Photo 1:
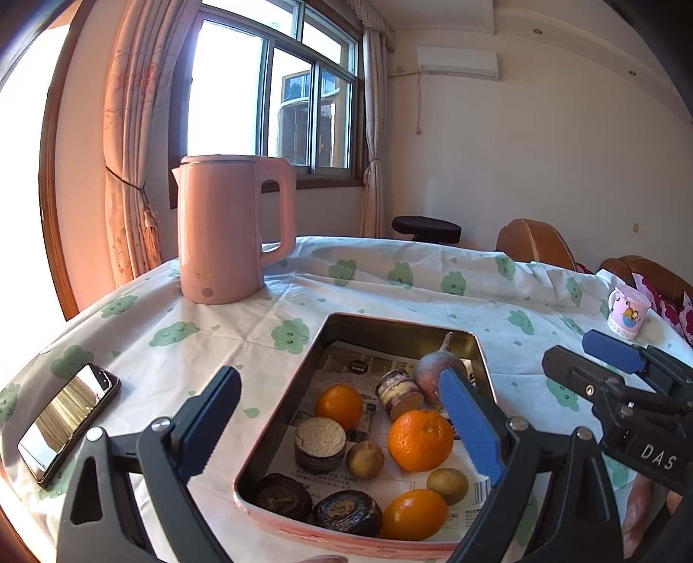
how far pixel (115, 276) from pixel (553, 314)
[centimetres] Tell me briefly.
Around 118cm, point to point.

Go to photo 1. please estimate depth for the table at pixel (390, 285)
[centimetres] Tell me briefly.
That's 41cm.

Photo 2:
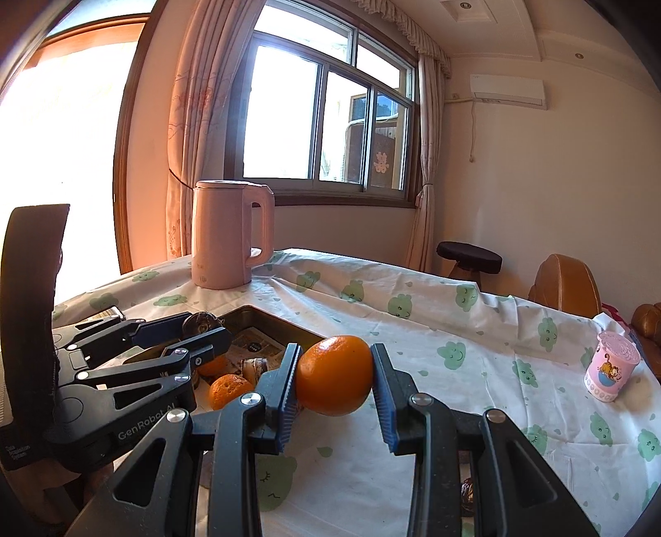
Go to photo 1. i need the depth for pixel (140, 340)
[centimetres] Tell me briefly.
Looks like 26cm.

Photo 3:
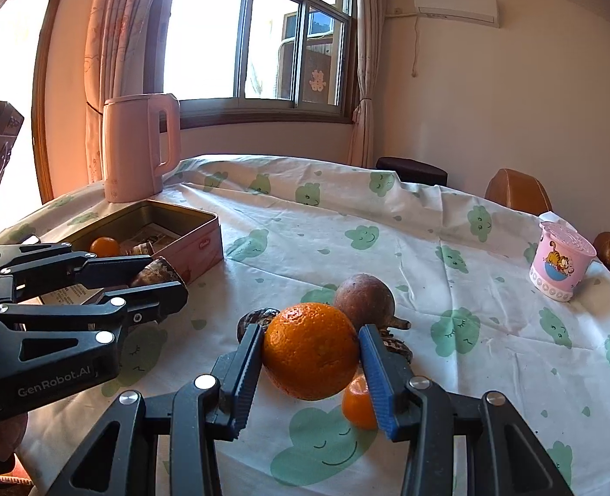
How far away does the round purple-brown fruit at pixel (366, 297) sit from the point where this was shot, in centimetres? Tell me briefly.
It's about 17cm away.

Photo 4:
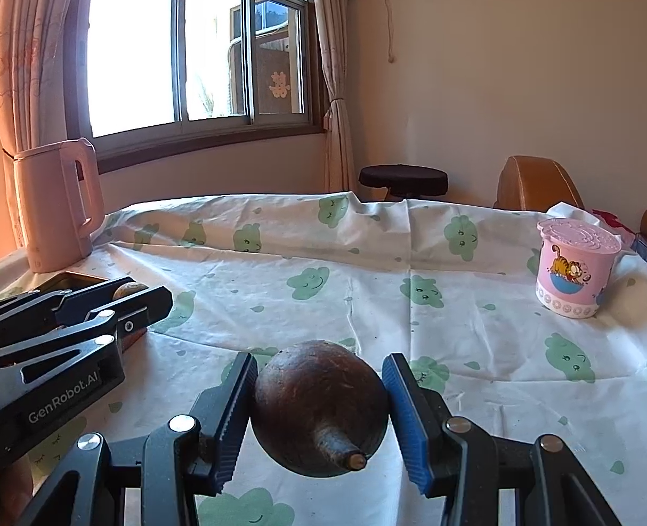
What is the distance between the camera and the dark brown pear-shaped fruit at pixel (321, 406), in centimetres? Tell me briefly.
That's 9cm.

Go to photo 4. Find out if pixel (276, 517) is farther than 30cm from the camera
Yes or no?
no

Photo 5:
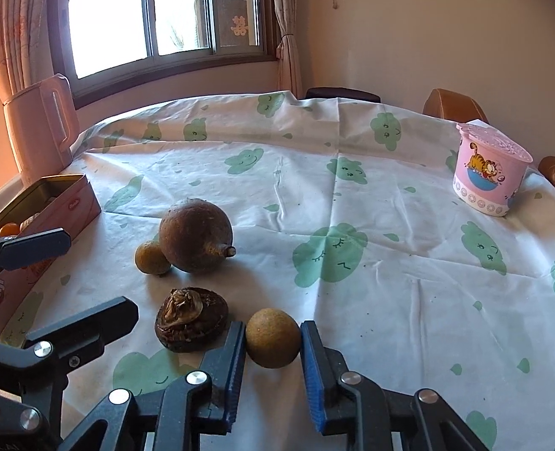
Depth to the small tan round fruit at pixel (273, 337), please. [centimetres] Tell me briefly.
Close to 10cm.

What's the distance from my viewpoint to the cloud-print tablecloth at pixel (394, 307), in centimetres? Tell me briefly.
Estimated at 14cm.

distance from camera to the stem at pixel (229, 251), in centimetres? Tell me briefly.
Roughly 14cm from the viewpoint.

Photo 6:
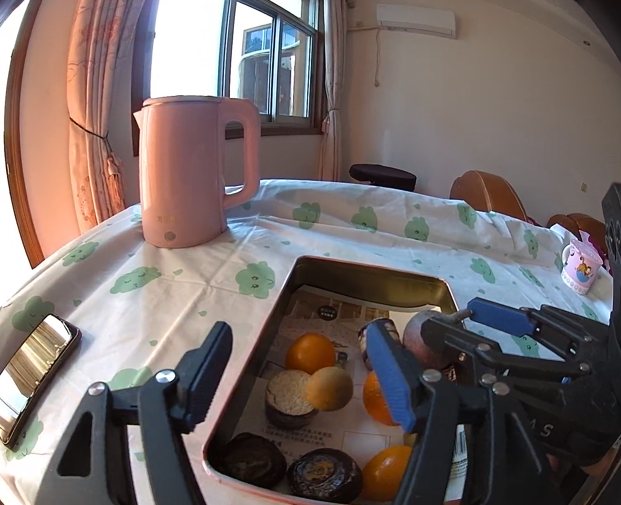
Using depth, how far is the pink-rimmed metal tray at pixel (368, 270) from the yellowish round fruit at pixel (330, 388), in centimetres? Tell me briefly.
Close to 14cm.

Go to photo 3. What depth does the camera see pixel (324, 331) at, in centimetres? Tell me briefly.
Roughly 10cm from the viewpoint.

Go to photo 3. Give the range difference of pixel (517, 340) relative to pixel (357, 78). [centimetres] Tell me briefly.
Depth difference is -180cm.

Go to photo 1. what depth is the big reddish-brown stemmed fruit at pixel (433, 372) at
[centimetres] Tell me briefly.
Around 19cm.

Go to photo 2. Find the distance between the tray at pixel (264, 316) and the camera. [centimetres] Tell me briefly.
Roughly 32cm from the viewpoint.

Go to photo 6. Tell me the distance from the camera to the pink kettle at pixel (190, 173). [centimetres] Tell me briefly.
The depth is 30cm.

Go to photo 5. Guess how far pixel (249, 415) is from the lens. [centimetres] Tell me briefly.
Around 9cm.

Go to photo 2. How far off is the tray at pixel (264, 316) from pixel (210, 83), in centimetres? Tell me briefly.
I get 105cm.

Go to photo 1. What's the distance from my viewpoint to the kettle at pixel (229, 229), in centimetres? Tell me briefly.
That's 33cm.

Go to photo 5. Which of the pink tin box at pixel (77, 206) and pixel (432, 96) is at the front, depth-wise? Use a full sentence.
It looks like the pink tin box at pixel (77, 206) is nearer.

